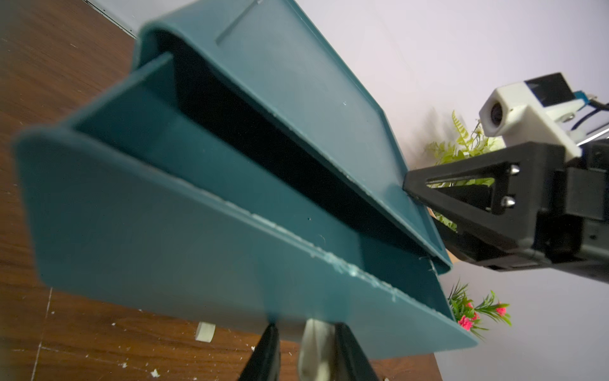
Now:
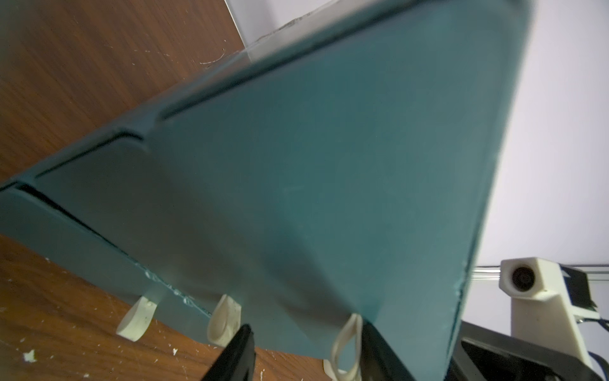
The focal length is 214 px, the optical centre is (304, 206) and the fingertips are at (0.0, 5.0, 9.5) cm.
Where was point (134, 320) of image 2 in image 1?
[202, 328]
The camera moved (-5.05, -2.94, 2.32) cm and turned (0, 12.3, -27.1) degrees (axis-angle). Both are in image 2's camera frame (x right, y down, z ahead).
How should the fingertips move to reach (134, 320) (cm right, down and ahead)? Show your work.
Match in image 1: (202, 328)
Lens distortion: small
Without the rotation = (202, 328) rotated by (0, -12.3, 27.1) degrees = (84, 267)
Disparity in y = 267 - 320 = -53 px
Pixels from centre = 267 - 206 = 61 px
Depth = (focal length * move down - pixels from centre * move ahead) / disparity = (214 * (-2.94) - 61 * 2.32) / (-53) = (-629.16 - 141.52) / (-53) = -770.68 / (-53) = 14.5 cm
Right of the camera ~ -11.6 cm
Down from the camera ~ 7.2 cm
Offset = (right, down, depth) - fingertips = (-11.6, 7.2, 14.5) - (0.0, 5.0, 9.5) = (-11.6, 2.2, 5.0) cm
Between the fingers? no
